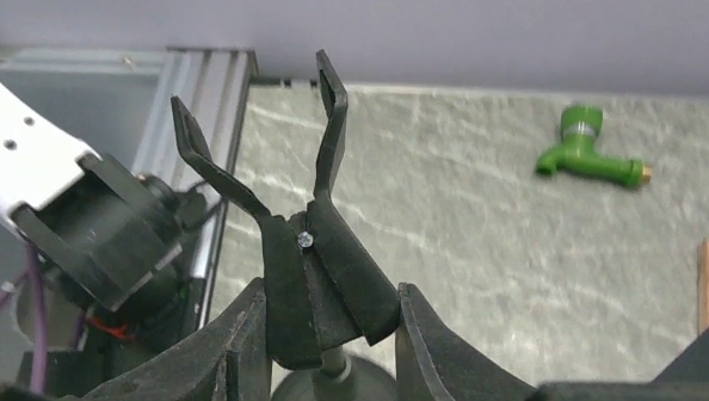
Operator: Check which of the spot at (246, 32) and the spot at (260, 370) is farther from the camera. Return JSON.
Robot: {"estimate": "spot at (246, 32)"}
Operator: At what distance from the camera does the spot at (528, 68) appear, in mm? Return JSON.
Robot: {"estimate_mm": 591}
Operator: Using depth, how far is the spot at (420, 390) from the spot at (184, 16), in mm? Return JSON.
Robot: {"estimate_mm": 565}
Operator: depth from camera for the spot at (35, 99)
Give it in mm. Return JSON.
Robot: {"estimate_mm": 548}
